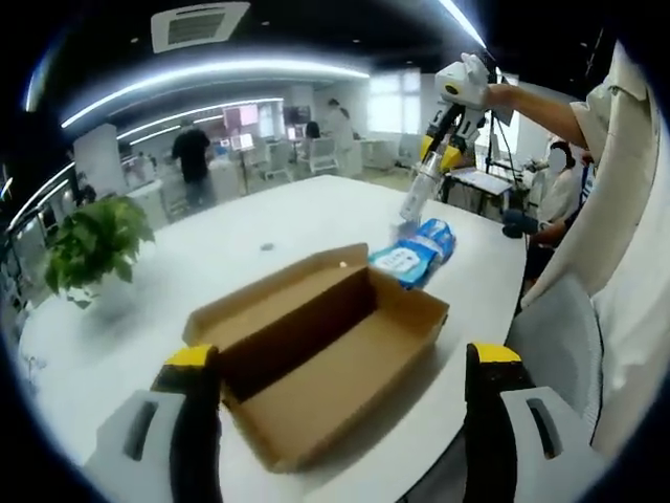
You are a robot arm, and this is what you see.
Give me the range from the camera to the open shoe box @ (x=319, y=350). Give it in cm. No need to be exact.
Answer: Maybe 32cm.
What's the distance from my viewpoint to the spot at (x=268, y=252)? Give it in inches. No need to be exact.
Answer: Around 23in.
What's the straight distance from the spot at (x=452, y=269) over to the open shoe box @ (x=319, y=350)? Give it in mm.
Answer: My estimate is 358mm.
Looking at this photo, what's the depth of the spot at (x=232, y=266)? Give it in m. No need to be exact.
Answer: 0.52m or so.
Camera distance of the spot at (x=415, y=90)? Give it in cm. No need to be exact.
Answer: The depth is 395cm.
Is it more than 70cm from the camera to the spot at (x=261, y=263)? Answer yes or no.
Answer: No
